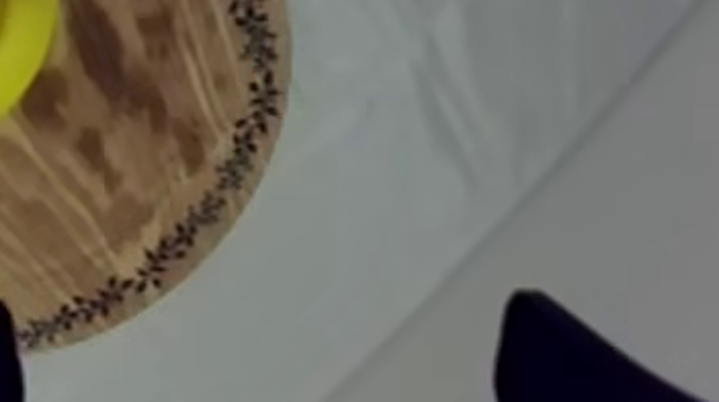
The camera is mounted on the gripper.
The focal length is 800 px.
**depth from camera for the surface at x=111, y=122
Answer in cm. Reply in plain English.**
The surface at x=111, y=122 sits about 40.2 cm away.

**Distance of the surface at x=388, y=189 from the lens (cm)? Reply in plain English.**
That's 54.9 cm.

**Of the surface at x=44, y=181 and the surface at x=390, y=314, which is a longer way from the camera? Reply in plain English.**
The surface at x=390, y=314.

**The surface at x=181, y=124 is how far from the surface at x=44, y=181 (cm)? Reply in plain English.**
roughly 8.1 cm

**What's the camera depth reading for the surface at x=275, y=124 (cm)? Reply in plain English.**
Its depth is about 45.3 cm.

